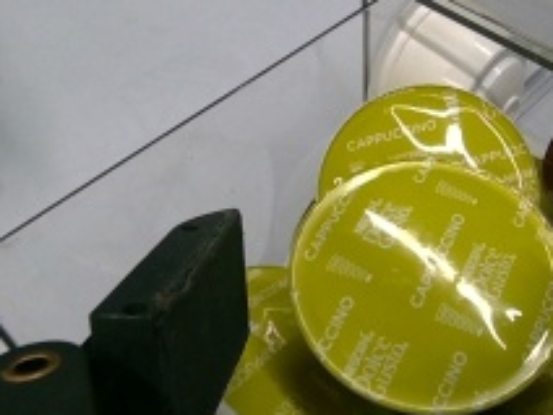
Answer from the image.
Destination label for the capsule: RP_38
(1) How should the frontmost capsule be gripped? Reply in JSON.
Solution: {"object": "frontmost capsule", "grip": "hold gently by the rim or sides", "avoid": "pressing on or puncturing the foil lid"}
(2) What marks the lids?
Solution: The lids have repeated pale lettering printed across them.
(3) How far is the green-lidded capsule located at 426,285 from the surface at 397,165? Use millimetres.
Solution: 28
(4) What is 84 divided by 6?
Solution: 84 divided by 6 is 14.
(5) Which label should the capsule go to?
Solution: The capsule should go to RP_38.
(6) Is the surface at 228,43 at a shallower depth than the green-lidded capsule located at 426,285?
Solution: no
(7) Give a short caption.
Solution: Coffee capsules beside a dark gripper
